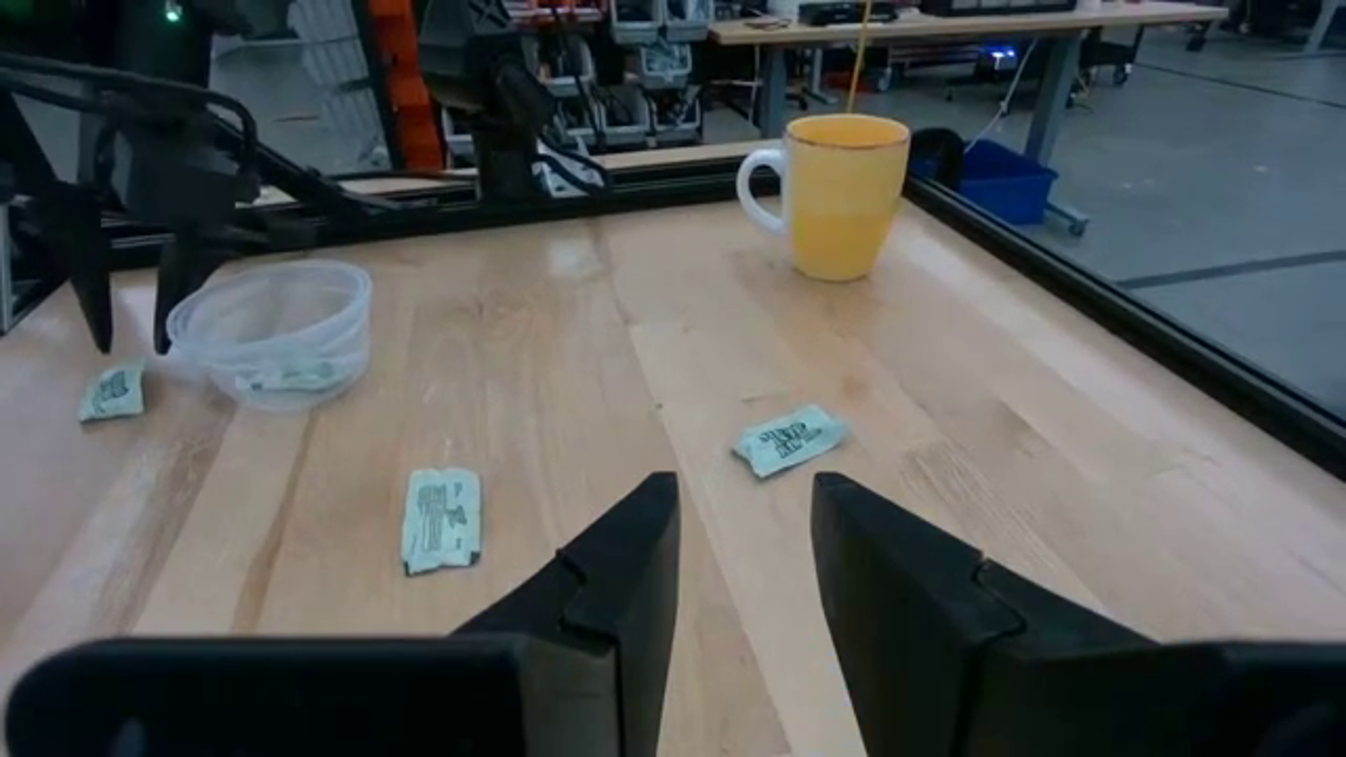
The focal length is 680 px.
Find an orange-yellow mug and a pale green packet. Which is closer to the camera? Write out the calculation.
Orange-yellow mug: pixel (838, 165), depth ≈ 44.0 cm
Pale green packet: pixel (787, 440), depth ≈ 34.5 cm
Compare the depths: 34.5 < 44.0
Closer: pale green packet
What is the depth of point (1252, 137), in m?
3.417
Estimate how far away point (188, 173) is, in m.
0.344
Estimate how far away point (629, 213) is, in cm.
61.9
